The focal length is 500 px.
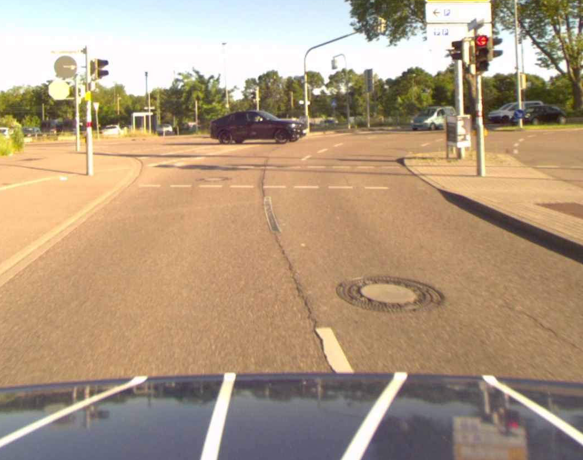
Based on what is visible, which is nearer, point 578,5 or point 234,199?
point 234,199

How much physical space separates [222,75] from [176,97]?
19.3 ft

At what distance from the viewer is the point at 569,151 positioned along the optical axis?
58.8 ft

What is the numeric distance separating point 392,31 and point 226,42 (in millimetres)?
17056

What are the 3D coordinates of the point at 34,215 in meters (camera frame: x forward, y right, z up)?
(8.21, -4.39, 0.22)

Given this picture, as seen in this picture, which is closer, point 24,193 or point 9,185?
point 24,193

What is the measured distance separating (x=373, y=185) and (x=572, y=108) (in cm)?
4860

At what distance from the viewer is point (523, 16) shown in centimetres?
5202

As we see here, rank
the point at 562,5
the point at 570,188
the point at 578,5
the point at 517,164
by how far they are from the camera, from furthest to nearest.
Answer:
the point at 578,5 → the point at 562,5 → the point at 517,164 → the point at 570,188

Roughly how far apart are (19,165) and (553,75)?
176ft

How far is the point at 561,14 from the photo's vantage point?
46.2m

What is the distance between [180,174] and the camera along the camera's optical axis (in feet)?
45.2

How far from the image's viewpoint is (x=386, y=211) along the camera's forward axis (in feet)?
28.2

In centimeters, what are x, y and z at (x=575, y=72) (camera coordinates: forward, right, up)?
(5018, 2689, 1538)

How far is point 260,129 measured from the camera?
80.1 feet

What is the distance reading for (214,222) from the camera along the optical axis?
7872mm

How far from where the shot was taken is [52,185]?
11.3 m

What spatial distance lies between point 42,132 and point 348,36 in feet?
106

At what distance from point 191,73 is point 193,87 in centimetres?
243

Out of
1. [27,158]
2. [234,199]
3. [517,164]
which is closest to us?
[234,199]

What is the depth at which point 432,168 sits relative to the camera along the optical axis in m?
14.0

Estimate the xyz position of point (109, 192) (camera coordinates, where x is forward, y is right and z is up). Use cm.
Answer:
(1091, -411, 83)

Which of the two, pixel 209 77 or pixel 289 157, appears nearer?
pixel 289 157
